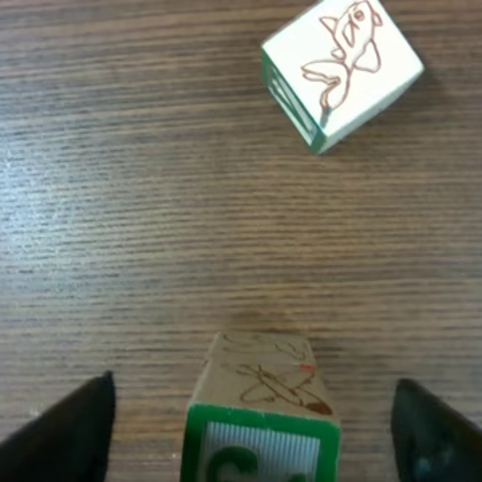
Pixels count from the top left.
- Shifting the cube @ (261, 437) which way, right or left in the camera view, would widen the horizontal gap between it and the red fish drawing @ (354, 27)? Answer in JSON.
- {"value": "left"}
- In image pixel coordinates, with x growing rightward, does the red fish drawing have a smaller x value than the cube @ (261, 437)? Answer in JSON.
- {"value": "no"}
- Turn the image upside down: which of the cube @ (261, 437) or the red fish drawing would now appear lower? Answer in JSON.
- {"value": "the red fish drawing"}
